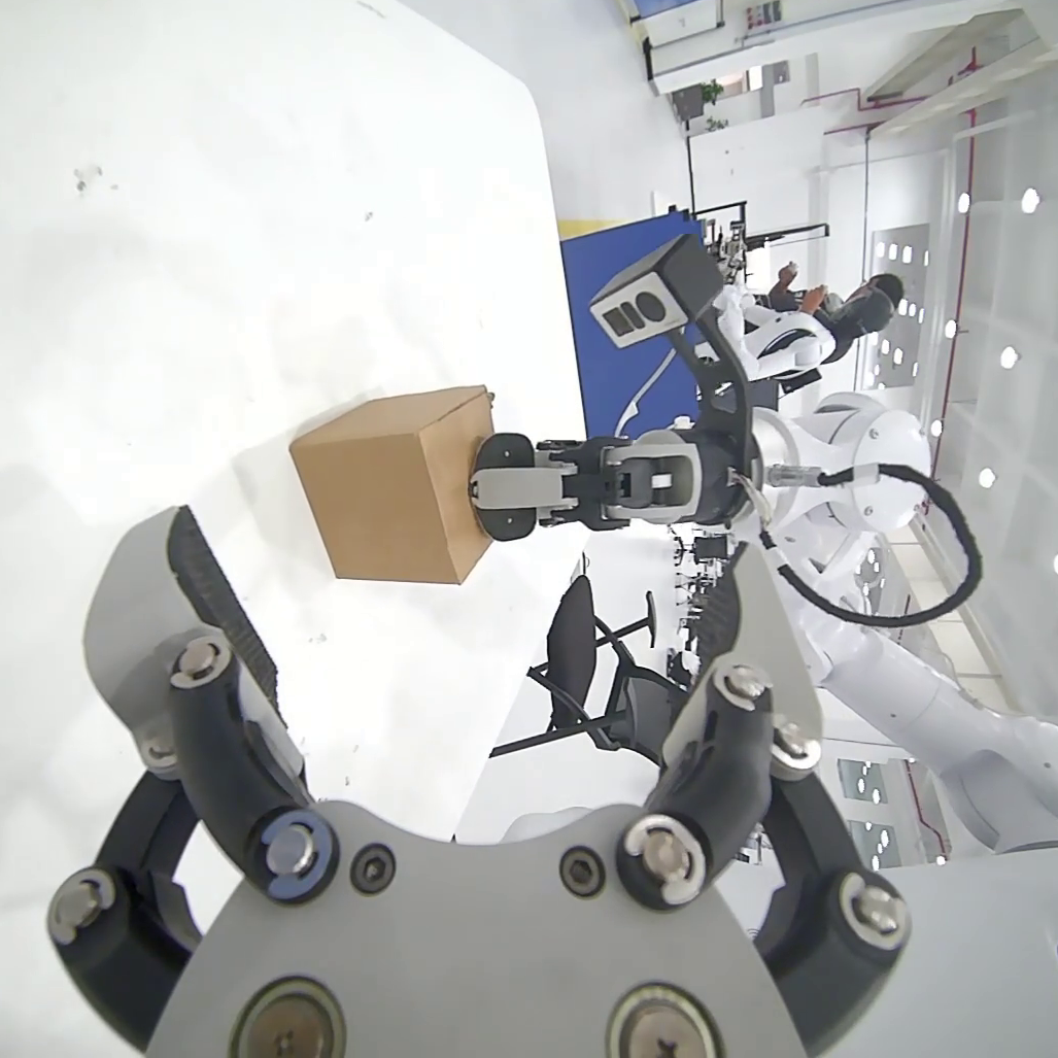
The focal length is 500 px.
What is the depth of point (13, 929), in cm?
14.3
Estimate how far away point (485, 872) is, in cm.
5.8
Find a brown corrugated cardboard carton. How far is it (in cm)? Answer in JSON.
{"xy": [384, 474], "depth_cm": 23.9}
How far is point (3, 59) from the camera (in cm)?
13.9
